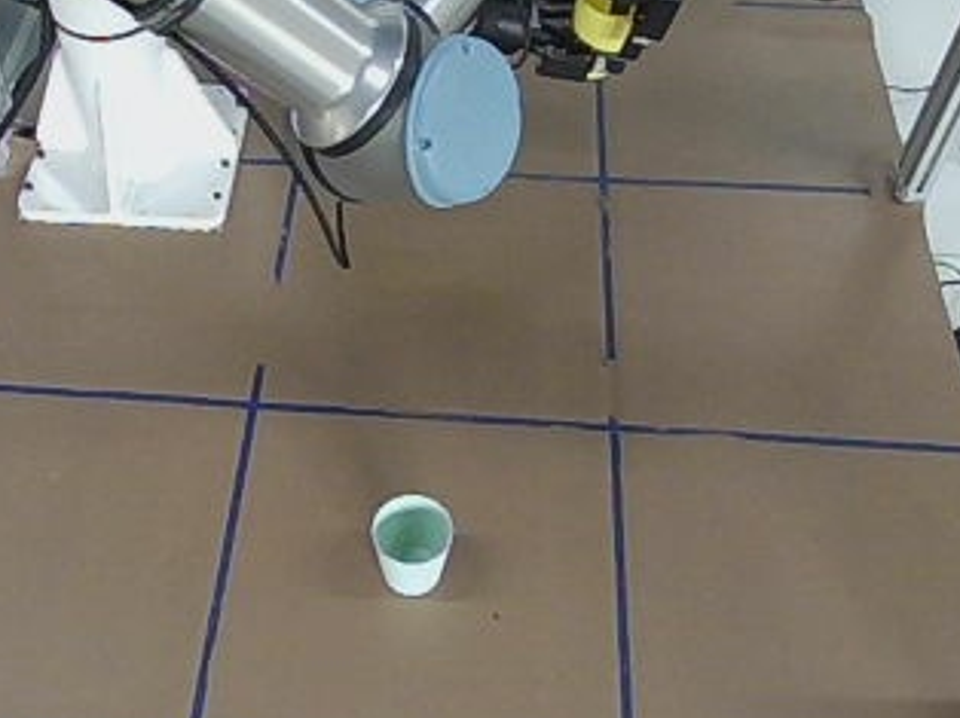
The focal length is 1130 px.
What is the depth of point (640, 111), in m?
1.545
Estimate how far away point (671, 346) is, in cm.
130.4
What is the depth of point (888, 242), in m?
1.398
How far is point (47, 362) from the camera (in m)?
1.292
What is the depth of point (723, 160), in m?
1.493
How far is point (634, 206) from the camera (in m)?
1.439
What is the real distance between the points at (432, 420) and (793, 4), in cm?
95.0
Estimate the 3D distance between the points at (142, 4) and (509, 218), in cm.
78.3
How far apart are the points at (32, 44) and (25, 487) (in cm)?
55.1
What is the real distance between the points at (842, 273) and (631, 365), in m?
0.310
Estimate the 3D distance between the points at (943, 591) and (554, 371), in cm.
45.9
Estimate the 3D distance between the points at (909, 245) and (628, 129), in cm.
38.9
